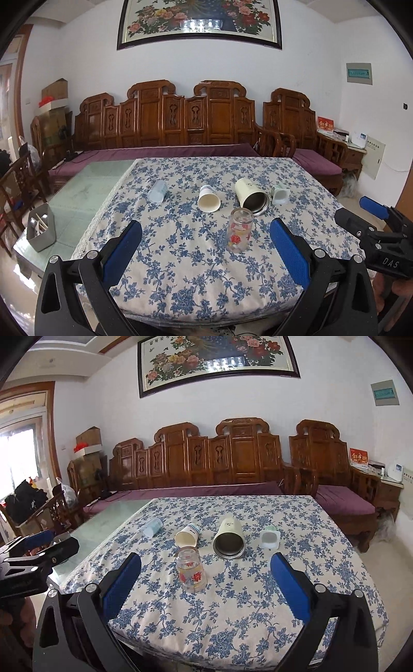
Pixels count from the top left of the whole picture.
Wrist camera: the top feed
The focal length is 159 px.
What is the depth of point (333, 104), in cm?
141.8
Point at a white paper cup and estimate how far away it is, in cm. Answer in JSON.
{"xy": [208, 199], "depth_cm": 49.3}
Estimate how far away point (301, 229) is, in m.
0.417
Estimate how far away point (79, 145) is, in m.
1.469
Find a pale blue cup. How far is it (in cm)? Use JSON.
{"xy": [157, 190], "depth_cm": 52.0}
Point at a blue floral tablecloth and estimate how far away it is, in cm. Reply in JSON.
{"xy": [201, 284], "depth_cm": 28.6}
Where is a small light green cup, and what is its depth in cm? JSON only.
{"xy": [280, 194], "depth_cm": 52.7}
